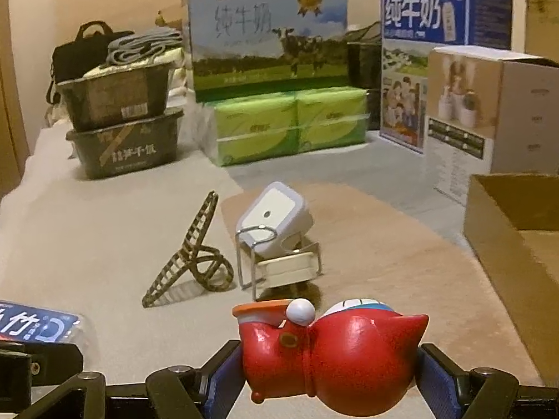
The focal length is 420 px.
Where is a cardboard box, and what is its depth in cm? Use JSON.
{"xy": [497, 106], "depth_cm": 38.5}
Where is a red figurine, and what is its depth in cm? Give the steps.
Location: (355, 357)
Edges: (243, 357), (417, 357)
Size in pixels = 417 − 243 = 174 px
Physical size ≈ 5.3 cm
Distance = focal length × physical size ÷ size in pixels = 420 × 5.3 ÷ 174 = 12.8 cm
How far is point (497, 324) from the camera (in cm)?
29.0
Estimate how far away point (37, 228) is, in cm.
44.4
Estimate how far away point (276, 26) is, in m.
0.593
